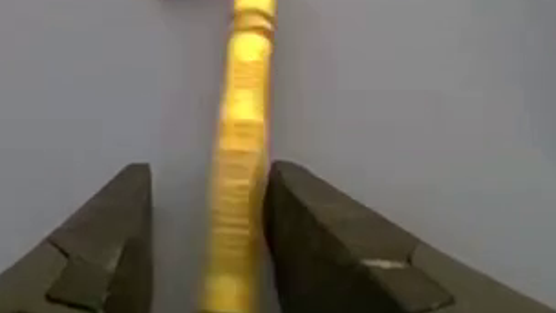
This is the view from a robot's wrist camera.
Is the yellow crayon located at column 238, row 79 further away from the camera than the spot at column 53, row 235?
yes
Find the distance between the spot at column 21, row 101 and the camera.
10.9 cm
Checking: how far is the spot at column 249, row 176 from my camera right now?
10.3 cm
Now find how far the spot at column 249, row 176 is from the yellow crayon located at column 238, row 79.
2.0 cm
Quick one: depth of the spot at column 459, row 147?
11.7 cm
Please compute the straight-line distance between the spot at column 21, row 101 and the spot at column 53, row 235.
4.7 cm
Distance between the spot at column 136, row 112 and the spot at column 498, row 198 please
6.6 cm
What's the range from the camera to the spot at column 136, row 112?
11.1 cm
